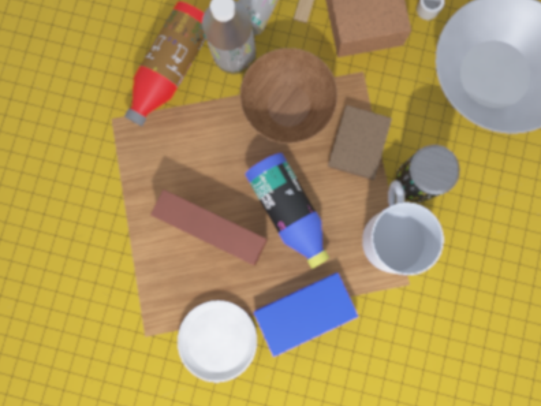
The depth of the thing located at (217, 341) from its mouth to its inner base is 17 millimeters.
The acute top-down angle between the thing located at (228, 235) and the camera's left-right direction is 26 deg.
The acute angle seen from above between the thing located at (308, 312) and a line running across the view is 25 deg.
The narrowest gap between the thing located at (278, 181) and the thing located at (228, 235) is 18 millimeters.
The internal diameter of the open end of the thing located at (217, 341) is 109 millimeters.
